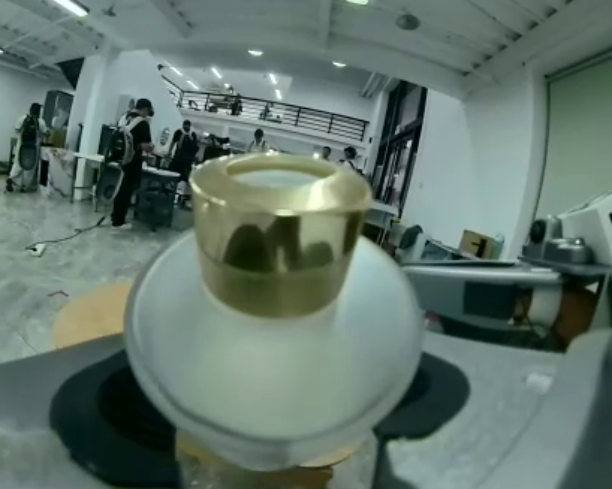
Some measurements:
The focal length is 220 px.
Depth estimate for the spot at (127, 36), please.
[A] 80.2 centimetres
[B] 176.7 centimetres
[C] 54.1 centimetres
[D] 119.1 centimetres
[B] 176.7 centimetres
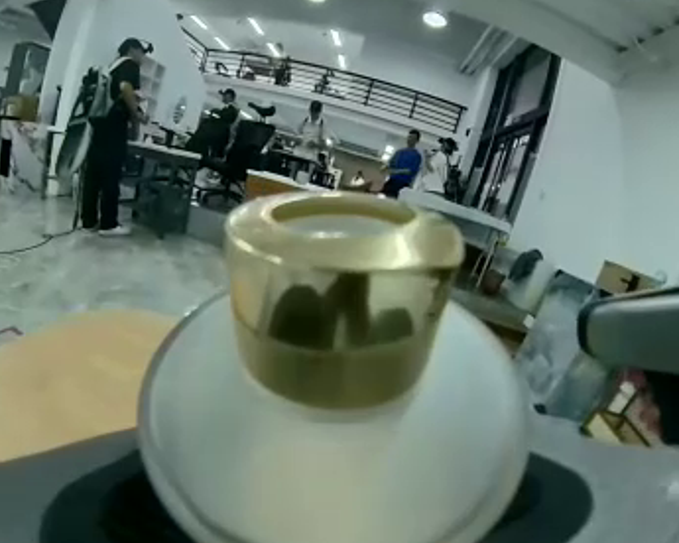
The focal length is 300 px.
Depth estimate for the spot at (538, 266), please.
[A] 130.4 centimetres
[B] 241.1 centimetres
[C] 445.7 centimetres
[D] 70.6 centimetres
[B] 241.1 centimetres
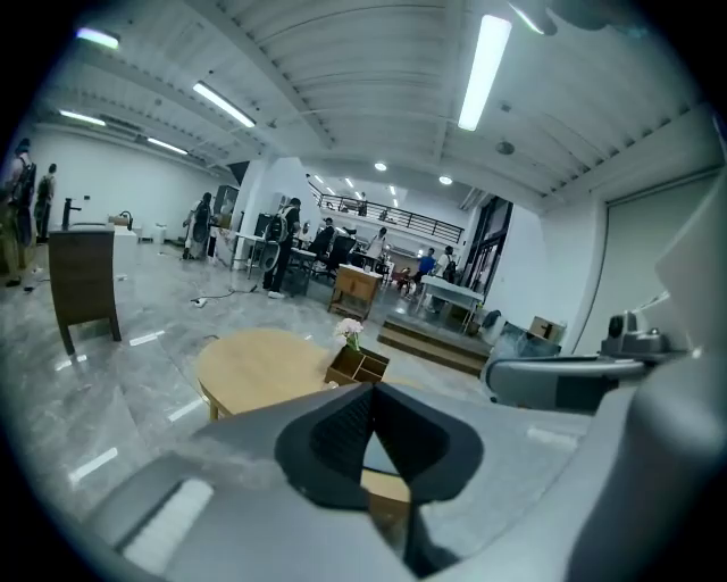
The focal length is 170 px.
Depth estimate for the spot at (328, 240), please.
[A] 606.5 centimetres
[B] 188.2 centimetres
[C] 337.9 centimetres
[C] 337.9 centimetres
